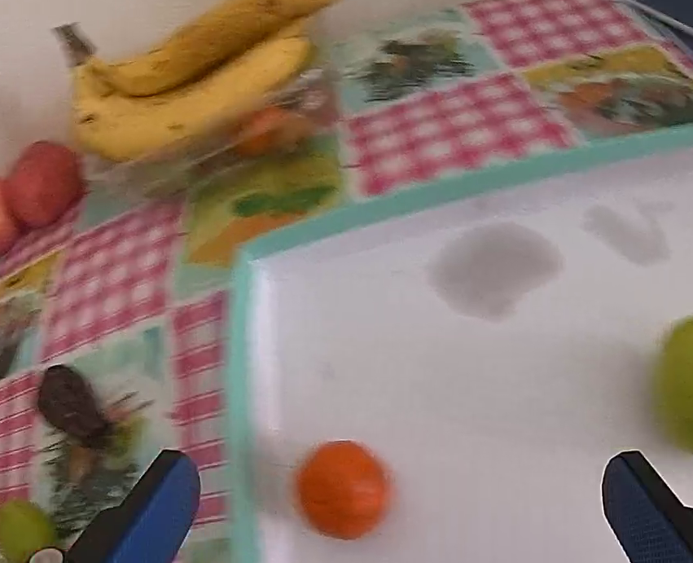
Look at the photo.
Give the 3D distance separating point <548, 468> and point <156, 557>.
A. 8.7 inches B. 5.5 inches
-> B
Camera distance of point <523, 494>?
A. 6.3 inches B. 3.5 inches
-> A
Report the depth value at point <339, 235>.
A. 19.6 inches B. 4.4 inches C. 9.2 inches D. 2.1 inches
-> C
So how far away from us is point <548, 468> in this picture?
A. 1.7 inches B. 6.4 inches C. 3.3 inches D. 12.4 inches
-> B
